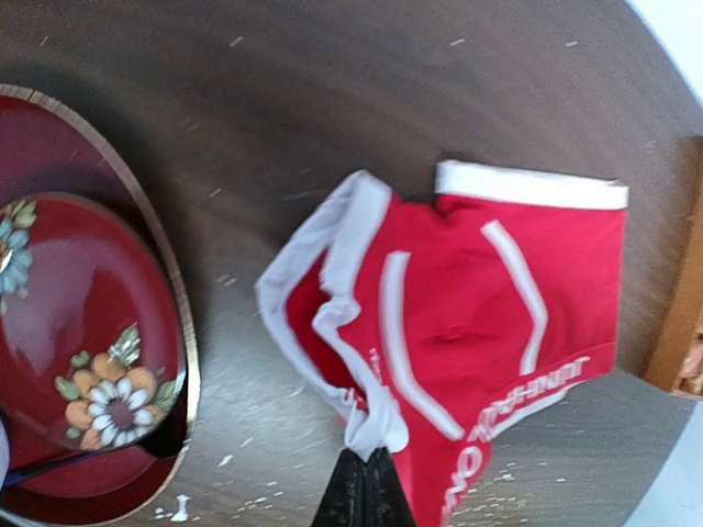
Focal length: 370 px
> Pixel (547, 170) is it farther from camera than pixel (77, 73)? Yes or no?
Yes
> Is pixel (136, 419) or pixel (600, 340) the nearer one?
pixel (136, 419)
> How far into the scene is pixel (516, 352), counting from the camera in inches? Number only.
10.2
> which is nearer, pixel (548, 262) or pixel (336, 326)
pixel (336, 326)
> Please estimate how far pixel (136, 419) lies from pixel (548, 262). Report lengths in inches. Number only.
12.1
